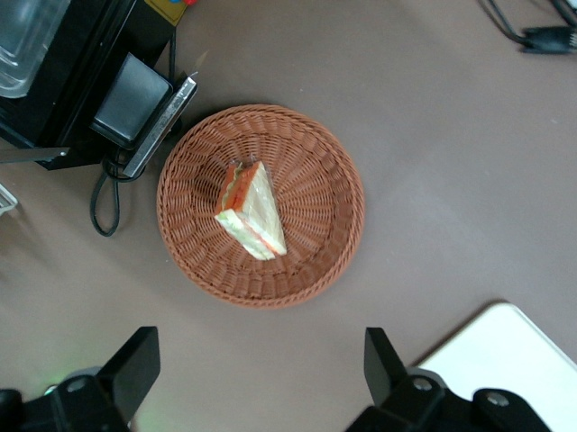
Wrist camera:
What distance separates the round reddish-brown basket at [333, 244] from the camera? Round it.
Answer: 52 centimeters
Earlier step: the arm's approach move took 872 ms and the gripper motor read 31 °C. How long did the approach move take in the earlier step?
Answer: 872 ms
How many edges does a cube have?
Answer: A cube has twelve edges.
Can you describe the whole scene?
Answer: A round woven basket with a sandwich wedge in it sits on a plain greyish surface, seen from above. Black equipment with cables is at the upper left, and a white flat object lies at the lower right. Two black gripper fingers reach in from the bottom edge.
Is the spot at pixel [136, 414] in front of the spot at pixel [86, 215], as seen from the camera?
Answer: No
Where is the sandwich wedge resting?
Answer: The sandwich wedge is in the round woven basket.
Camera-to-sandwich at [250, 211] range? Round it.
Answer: 43 centimeters
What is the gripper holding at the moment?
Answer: Nothing, it's empty.
